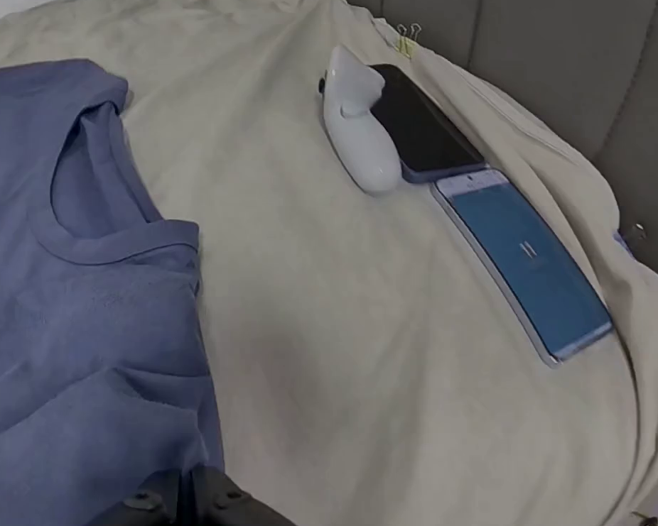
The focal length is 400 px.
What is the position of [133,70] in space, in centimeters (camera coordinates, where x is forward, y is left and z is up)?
(36.4, 19.1, 21.1)

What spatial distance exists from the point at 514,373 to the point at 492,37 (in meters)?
0.30

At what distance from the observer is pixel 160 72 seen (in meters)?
0.36

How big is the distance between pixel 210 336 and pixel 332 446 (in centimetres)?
8.2

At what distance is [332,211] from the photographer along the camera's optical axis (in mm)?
265

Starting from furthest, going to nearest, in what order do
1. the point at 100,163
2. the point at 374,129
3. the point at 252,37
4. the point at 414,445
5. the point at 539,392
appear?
1. the point at 252,37
2. the point at 374,129
3. the point at 100,163
4. the point at 539,392
5. the point at 414,445

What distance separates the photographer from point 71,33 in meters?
0.47

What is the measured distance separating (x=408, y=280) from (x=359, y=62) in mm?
179

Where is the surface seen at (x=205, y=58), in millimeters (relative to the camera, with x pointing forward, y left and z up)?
(382, 116, 220)

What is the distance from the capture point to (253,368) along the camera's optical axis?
0.19m

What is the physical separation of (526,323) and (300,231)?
14.9 cm

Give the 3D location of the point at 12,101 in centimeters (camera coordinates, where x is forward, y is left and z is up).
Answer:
(27.6, 27.8, 16.4)

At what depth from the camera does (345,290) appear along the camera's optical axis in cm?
22.8

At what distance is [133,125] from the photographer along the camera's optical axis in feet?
0.97

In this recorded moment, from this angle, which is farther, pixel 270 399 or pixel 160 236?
pixel 160 236

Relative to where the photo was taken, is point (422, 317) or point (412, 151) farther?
point (412, 151)

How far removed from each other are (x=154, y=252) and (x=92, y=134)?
0.13 meters

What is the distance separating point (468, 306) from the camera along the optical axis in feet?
0.77

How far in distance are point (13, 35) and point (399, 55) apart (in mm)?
676

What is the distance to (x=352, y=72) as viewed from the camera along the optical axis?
11.77 inches

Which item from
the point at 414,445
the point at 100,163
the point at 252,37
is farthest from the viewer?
the point at 252,37

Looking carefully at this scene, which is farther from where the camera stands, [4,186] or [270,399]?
[4,186]

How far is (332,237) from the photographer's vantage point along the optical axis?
0.824ft
